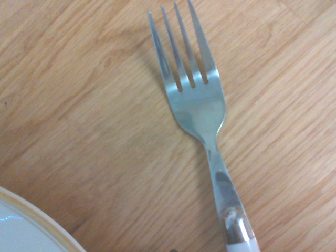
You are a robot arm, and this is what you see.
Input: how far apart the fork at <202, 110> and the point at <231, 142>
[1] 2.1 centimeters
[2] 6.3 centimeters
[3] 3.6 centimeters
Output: 1
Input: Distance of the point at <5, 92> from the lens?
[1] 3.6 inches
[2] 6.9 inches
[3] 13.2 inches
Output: 2
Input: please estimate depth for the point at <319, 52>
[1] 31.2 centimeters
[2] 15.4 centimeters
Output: 2
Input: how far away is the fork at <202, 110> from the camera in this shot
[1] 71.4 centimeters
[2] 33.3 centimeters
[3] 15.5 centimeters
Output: 3
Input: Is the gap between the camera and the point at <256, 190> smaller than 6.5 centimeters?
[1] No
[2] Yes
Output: 1
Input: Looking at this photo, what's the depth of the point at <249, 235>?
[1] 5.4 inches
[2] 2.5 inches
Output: 1
